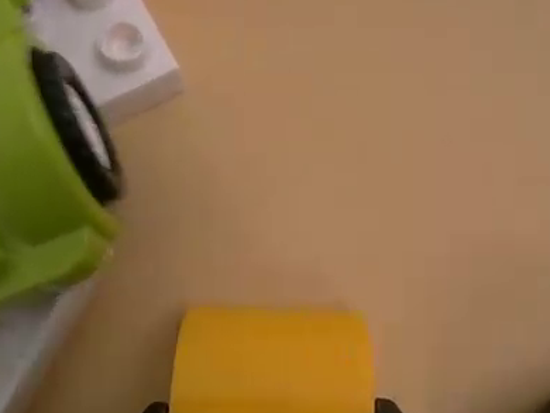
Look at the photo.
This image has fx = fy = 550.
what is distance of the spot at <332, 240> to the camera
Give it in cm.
11.2 centimeters
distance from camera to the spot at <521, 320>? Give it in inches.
4.3 inches
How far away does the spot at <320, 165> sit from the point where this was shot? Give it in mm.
116 millimeters
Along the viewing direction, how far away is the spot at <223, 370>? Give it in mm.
87 millimeters
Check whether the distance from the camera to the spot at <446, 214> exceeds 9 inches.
no
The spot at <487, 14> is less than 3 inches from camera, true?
no
